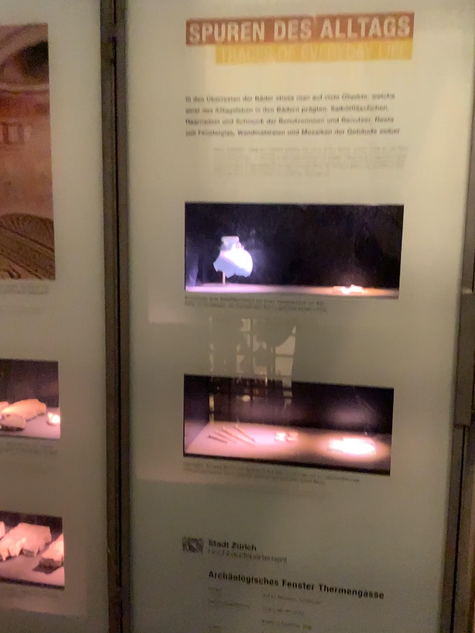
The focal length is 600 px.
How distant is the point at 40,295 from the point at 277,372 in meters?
0.46

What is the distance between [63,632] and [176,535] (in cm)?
32

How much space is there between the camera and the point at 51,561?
4.00 feet

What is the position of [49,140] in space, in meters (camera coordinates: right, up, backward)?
(-0.33, 0.31, -1.06)

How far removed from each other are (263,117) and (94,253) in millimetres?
381

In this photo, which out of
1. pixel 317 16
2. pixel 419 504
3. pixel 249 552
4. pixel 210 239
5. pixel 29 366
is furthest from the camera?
pixel 29 366

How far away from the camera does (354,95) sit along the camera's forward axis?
0.95 meters

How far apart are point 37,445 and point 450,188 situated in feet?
2.86

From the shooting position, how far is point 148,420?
1.10 metres

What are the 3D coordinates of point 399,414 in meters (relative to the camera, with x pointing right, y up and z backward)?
(0.27, -0.16, -1.01)

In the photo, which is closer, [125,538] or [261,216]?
[261,216]

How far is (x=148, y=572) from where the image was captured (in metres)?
1.14

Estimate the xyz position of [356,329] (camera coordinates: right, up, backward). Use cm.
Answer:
(20, -2, -100)

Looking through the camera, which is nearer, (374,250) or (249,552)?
(374,250)

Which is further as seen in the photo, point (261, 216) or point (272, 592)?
point (272, 592)

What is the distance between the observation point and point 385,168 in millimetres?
955

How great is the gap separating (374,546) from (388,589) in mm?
80

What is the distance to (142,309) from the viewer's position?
1.06 metres

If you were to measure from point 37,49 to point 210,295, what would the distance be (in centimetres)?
52

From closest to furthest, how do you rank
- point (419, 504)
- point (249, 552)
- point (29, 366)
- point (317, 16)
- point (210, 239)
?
point (317, 16)
point (419, 504)
point (249, 552)
point (210, 239)
point (29, 366)

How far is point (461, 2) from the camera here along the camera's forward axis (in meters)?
0.90

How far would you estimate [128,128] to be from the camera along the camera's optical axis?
3.35 ft

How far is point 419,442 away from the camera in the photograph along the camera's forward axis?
3.30 ft
